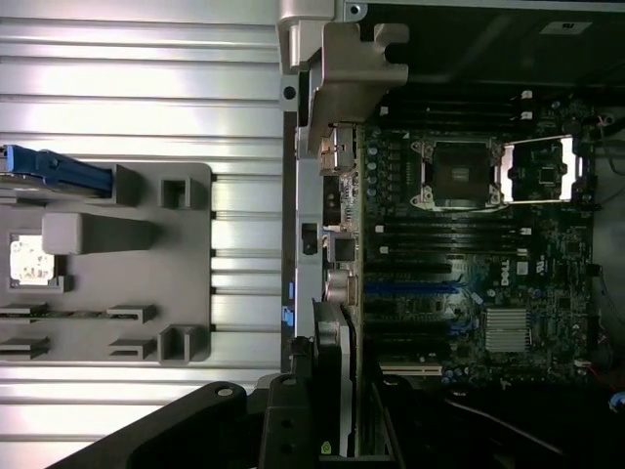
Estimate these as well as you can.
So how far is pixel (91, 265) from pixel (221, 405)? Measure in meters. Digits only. 0.368
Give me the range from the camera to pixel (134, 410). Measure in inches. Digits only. 16.0
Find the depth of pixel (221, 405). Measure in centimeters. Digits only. 9.5
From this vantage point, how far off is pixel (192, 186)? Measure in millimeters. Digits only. 372
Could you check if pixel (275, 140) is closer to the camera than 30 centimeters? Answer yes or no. no
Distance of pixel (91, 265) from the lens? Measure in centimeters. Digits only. 39.8
